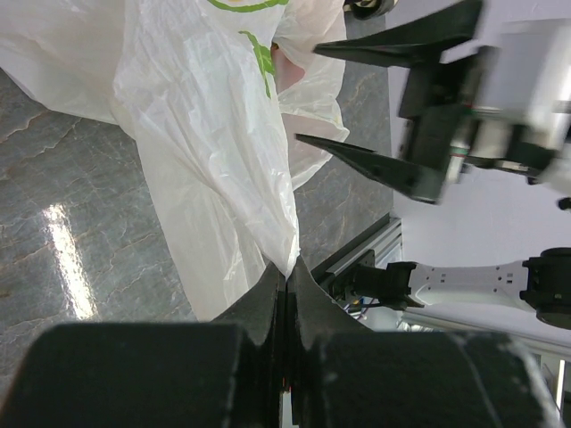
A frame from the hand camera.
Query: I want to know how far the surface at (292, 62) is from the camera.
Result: approximately 30.5 cm
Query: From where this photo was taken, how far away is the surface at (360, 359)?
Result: approximately 3.2 cm
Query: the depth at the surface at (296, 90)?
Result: approximately 30.9 cm
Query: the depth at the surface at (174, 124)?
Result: approximately 12.0 cm
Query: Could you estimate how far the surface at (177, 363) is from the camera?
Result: approximately 3.2 cm
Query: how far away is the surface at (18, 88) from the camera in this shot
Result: approximately 25.9 cm
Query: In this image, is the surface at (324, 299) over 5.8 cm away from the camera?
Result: yep
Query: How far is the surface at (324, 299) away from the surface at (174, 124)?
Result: approximately 7.7 cm
